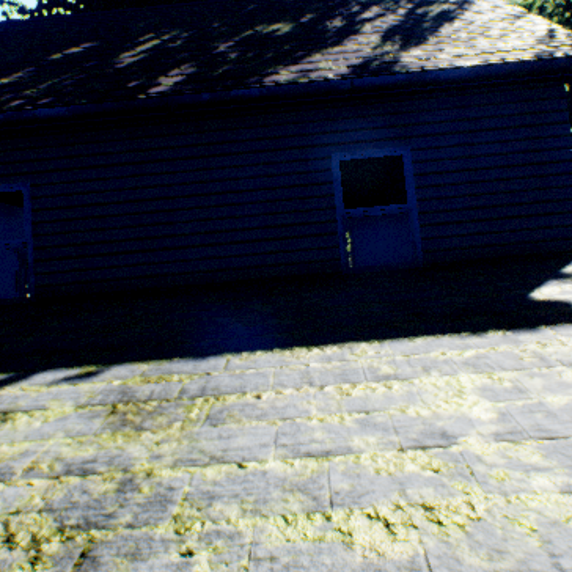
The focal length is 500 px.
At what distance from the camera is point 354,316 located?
4420 millimetres

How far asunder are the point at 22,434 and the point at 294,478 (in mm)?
1600

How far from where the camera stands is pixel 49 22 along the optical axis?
11348 mm

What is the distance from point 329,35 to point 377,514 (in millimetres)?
7842

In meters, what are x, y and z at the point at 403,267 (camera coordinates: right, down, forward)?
(1.50, -0.26, 6.36)

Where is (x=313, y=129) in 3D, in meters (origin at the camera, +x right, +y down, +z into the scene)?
(0.37, -2.07, 6.42)

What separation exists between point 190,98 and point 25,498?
501cm

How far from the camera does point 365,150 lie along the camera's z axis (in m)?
6.38

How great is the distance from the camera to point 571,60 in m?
5.78

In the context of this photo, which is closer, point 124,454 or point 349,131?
point 124,454

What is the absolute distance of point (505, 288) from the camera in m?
4.85

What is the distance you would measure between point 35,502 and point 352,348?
6.98 ft

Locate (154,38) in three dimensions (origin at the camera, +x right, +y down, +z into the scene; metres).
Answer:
(-2.41, -4.59, 8.96)

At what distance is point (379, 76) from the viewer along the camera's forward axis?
591 centimetres

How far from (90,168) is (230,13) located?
579 centimetres

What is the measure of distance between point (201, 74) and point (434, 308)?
4685mm

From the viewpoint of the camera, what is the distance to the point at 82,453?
255cm

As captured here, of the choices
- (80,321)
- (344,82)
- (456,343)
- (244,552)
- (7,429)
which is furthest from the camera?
(344,82)

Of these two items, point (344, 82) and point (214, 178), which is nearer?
point (344, 82)

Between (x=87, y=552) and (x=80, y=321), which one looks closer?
(x=87, y=552)

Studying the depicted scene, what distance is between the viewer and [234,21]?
31.3 ft

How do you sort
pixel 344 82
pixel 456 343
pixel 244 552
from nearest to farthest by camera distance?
pixel 244 552 → pixel 456 343 → pixel 344 82

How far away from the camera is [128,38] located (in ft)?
30.1
